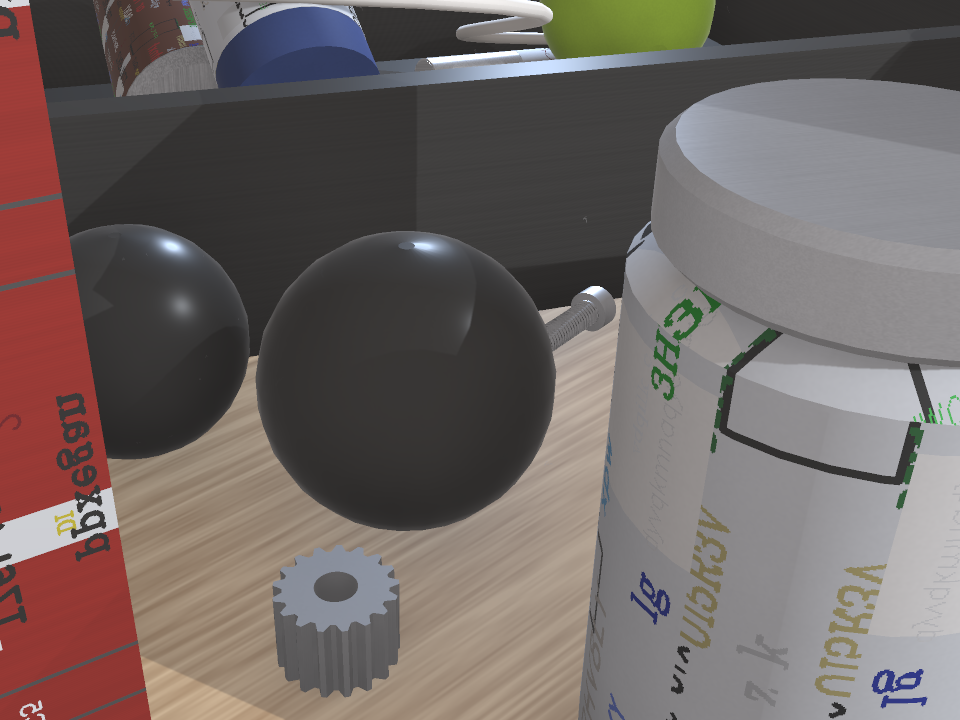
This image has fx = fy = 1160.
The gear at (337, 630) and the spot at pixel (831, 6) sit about 40.8 cm from each other.
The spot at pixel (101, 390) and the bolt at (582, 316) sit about 14.3 cm from each other.
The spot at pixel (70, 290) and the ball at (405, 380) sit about 9.8 cm from each other.
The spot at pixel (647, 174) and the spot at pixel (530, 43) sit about 23.3 cm from each other.
